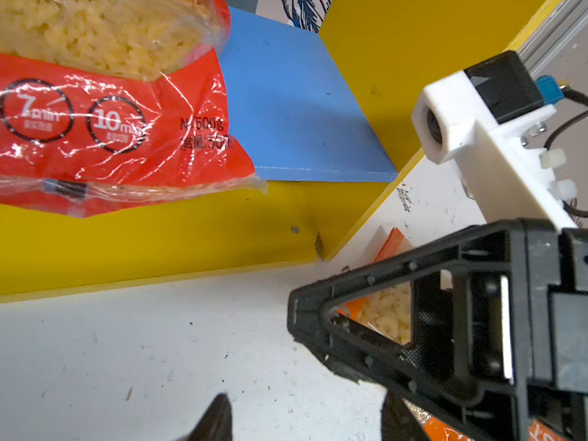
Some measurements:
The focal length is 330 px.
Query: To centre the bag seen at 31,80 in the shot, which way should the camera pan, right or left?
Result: left
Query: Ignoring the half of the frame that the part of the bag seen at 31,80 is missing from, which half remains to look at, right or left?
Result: left
